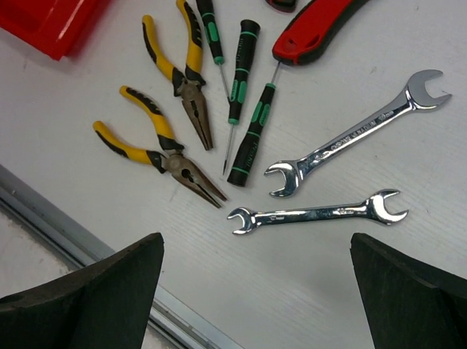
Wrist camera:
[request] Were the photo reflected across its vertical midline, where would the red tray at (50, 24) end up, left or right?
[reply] right
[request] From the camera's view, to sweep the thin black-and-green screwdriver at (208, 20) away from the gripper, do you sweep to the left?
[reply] yes
